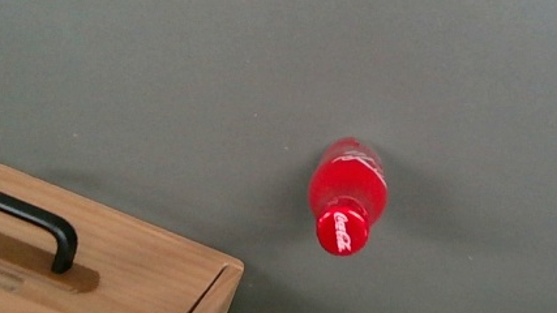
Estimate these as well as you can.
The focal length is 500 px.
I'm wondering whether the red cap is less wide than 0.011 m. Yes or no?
No
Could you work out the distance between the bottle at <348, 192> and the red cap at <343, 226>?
About 0.037 m
